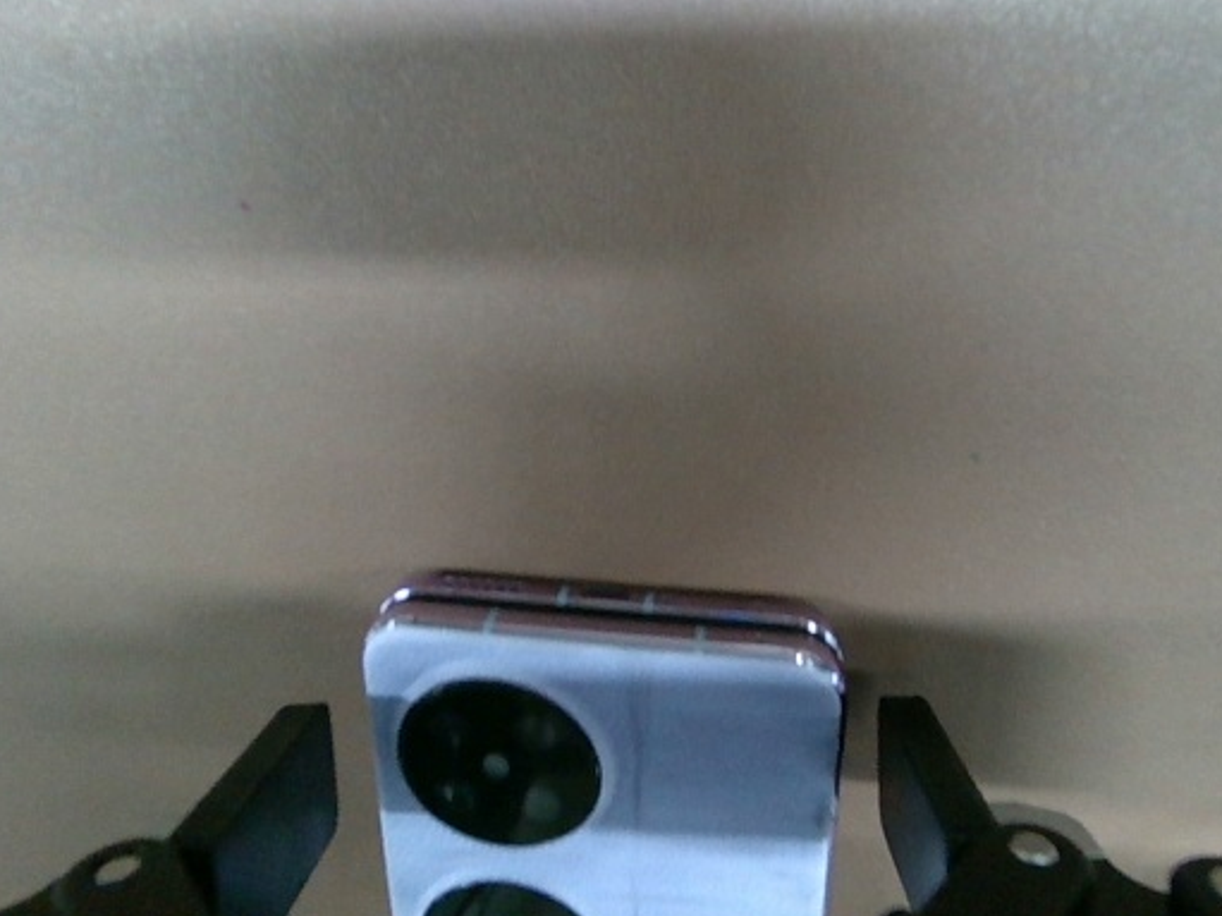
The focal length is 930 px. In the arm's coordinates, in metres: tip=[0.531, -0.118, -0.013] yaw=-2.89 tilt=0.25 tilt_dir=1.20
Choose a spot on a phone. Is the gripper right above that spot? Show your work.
Phone: pixel (606, 756)
Spot straight below the gripper: (607, 716)
Error right in the image ≈ 0.006 m
Error up in the image ≈ 0.014 m, after correcting for the viewing angle (in raw pixels, the point is below the landing spot)
Image right, in the arm's axes = (cos(yaw), sin(yaw)) = (cos(-2.89), sin(-2.89)) = (-0.969, -0.249)
Image up, in the arm's axes = (-sin(yaw), cos(yaw)) = (0.249, -0.969)
Move = error right · image right + error up · image up = 0.006 · (-0.969, -0.249) + 0.014 · (0.249, -0.969) = (-0.002, -0.015) m
New position = tip + move = (0.531, -0.118) + (-0.002, -0.015) = (0.529, -0.133) m
Distance to move = √((-0.002)² + (-0.015)²) = 0.015 m
Lined up (within 0.02 m)? 0.015 < 0.02, so yes
